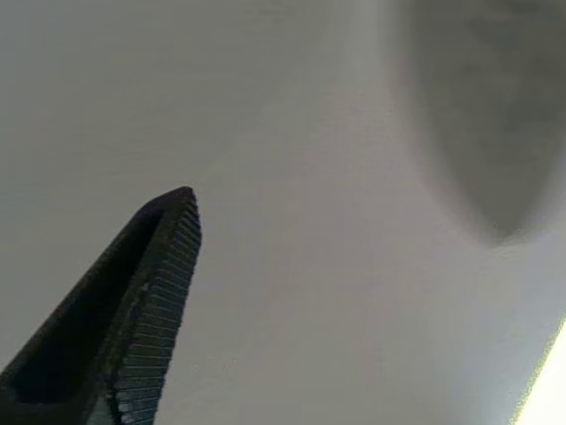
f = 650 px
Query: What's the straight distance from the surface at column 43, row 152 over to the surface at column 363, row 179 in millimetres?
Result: 126 millimetres
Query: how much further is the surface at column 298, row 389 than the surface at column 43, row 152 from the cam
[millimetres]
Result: 179 millimetres
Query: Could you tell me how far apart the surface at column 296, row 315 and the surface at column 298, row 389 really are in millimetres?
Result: 83 millimetres
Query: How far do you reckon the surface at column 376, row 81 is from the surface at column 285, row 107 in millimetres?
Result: 36 millimetres
